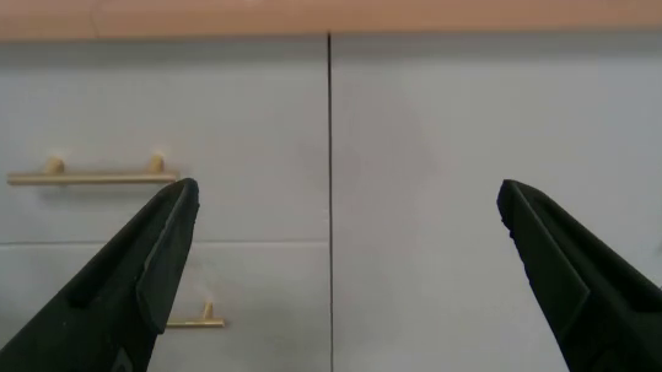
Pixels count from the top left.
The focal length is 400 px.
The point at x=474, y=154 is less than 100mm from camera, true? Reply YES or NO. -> NO.
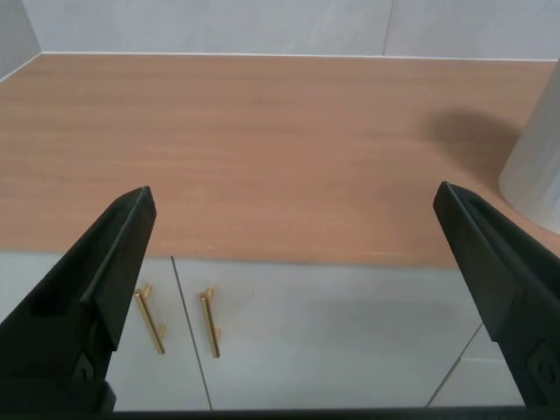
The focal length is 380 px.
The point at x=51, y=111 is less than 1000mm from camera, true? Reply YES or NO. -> YES.
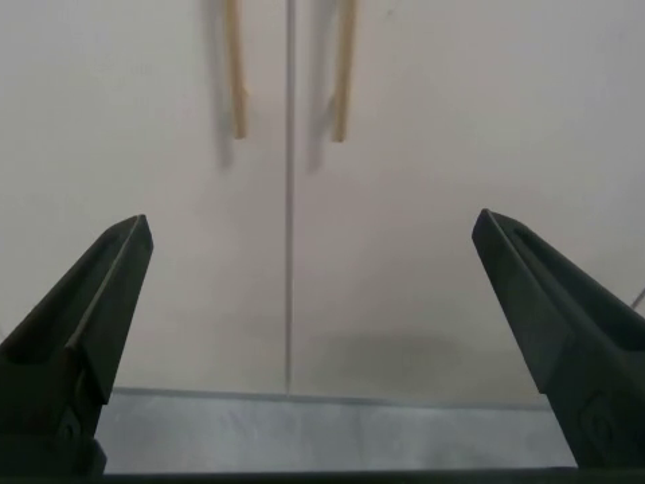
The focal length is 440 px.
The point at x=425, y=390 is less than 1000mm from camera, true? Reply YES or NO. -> YES.
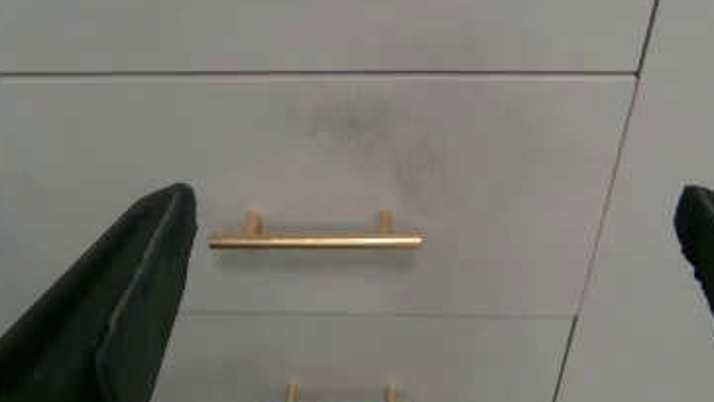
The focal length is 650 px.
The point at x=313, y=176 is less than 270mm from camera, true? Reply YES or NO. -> NO.
